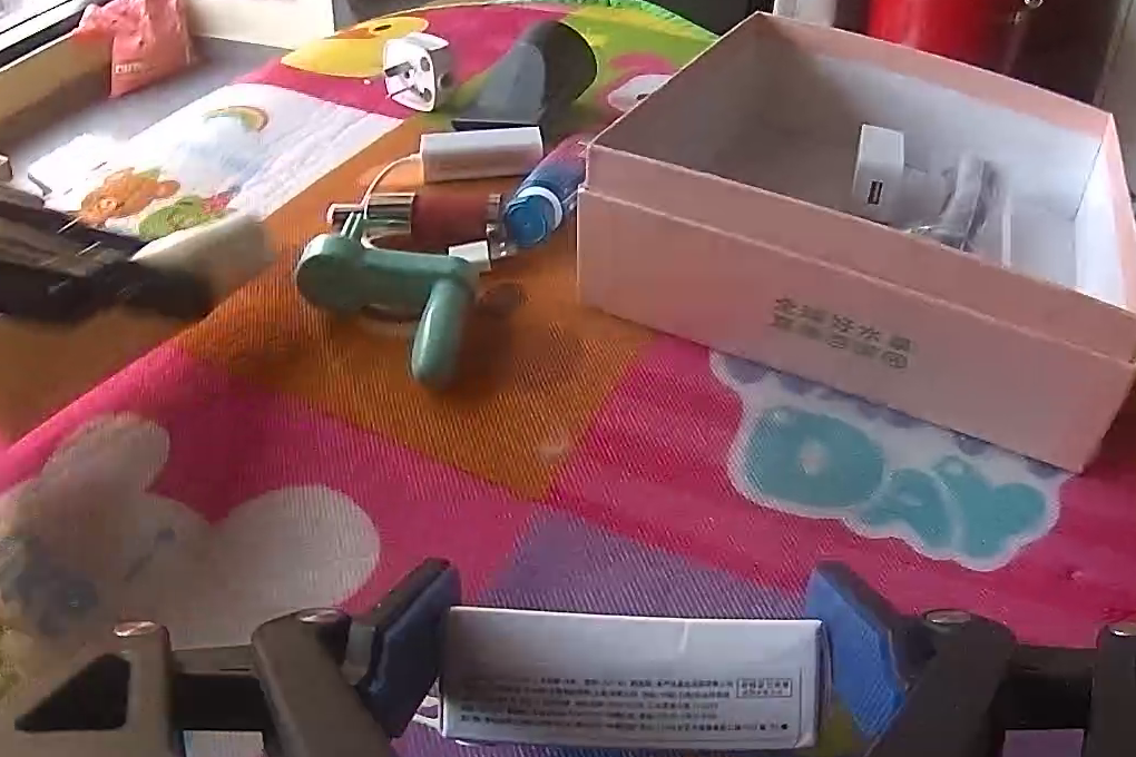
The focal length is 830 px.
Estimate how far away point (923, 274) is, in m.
0.260
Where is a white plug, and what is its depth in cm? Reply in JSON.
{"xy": [421, 68], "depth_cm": 45.0}
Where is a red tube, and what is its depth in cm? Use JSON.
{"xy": [443, 213], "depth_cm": 37.1}
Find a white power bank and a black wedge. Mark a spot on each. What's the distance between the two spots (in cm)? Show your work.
White power bank: at (482, 151), depth ≈ 40.1 cm
Black wedge: at (538, 74), depth ≈ 43.2 cm
Gap in the image plane ≈ 5.9 cm
Depth gap = 43.2 - 40.1 = 3.1 cm
Straight-line distance = √(gap in the image plane² + depth gap²) = √(5.9² + 3.1²) = 6.7 cm
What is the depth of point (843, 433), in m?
0.294
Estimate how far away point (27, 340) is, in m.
0.222
